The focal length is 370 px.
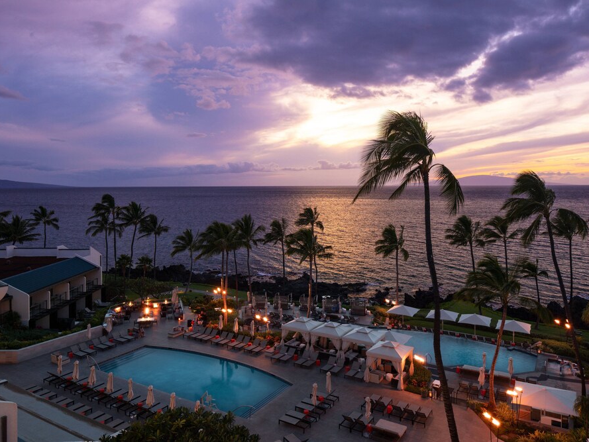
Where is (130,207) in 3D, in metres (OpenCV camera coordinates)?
(-19.48, -1.56, 45.04)

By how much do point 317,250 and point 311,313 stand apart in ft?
18.8

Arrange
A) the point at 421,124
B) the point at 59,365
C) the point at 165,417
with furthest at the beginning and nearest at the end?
the point at 59,365, the point at 421,124, the point at 165,417

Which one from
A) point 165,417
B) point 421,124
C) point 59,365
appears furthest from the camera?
point 59,365

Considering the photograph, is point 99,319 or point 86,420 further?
point 99,319

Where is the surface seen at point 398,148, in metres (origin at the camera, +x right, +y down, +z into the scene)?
(3.01, -2.10, 10.67)

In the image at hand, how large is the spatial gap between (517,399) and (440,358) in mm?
6548

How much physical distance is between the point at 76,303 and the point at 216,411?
2508cm

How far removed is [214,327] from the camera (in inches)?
1091

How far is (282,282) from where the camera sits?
5341cm

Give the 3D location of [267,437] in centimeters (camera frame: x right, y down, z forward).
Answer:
(-102, 841, 1455)

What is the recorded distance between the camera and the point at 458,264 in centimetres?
6527

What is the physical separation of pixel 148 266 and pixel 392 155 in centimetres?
4520

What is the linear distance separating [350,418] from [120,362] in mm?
15043

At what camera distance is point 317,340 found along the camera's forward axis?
24.2 metres

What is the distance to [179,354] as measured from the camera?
24.3m

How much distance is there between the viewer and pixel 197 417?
979 centimetres

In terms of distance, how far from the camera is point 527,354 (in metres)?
23.7

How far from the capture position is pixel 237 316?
31461mm

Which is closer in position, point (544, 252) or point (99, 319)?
point (99, 319)

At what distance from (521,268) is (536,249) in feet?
236

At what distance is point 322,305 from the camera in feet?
118

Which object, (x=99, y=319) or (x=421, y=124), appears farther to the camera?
(x=99, y=319)
